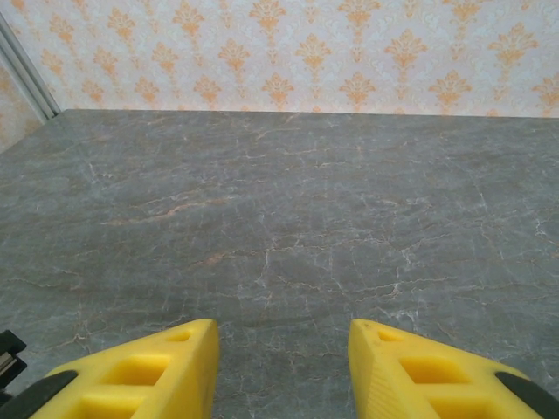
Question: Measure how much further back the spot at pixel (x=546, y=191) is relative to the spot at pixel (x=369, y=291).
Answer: 64 millimetres

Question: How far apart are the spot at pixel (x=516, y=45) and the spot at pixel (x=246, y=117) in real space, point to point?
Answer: 425 millimetres

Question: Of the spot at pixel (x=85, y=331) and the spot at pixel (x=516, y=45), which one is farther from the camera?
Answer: the spot at pixel (x=516, y=45)

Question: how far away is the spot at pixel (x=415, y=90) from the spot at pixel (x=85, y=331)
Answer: 557 millimetres

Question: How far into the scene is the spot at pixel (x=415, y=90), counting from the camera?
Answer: 547 millimetres

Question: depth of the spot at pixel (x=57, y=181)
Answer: 553 millimetres

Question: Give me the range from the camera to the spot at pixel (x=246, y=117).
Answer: 626 millimetres

